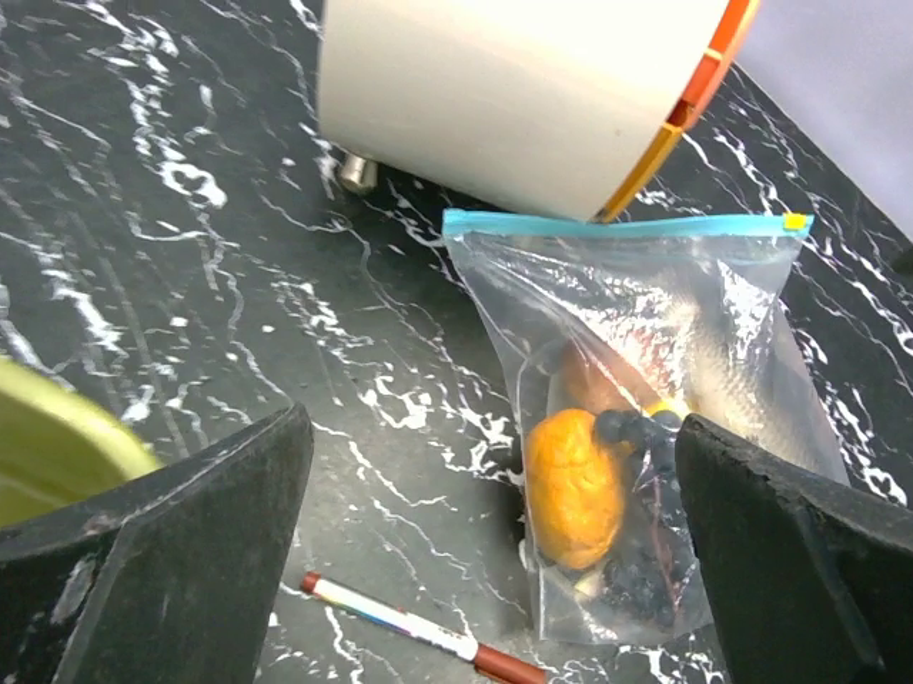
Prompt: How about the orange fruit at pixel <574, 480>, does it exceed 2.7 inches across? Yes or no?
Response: No.

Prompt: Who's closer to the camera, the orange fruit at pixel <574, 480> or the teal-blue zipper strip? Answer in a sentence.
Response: The orange fruit is nearer the lens.

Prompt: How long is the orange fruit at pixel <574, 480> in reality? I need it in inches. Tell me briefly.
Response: Approximately 3.3 inches.

